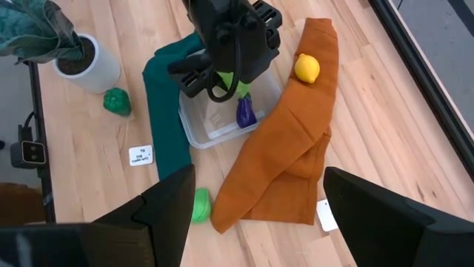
On screen, is the orange cloth at (289, 148) positioned down or up compared with the yellow lemon at (307, 68)? Return JSON.
Answer: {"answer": "down"}
Would you say the claw sits to the right of the yellow lemon at (307, 68)? Return JSON.
Answer: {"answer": false}
Hey, if someone wanted to slide the orange cloth at (289, 148) so it lines up with the gripper, would they push it right or left in the photo? Return JSON.
Answer: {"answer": "left"}
